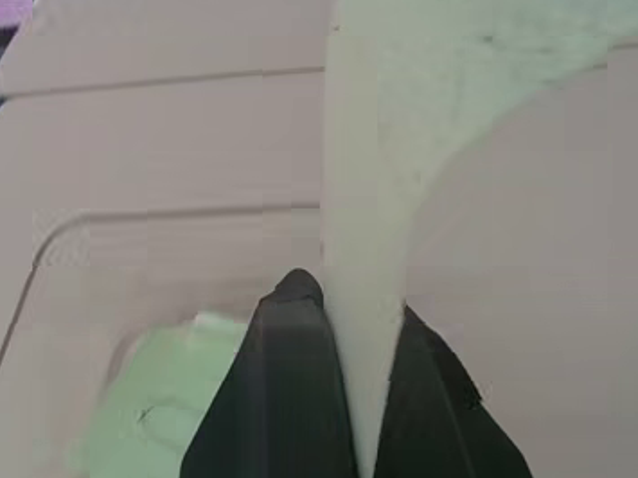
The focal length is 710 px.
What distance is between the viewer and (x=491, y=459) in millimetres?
66

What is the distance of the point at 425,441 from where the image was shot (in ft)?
0.21

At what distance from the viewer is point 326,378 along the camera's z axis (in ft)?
0.23

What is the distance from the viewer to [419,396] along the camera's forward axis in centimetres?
6.9

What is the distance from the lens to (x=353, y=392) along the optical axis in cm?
7.0
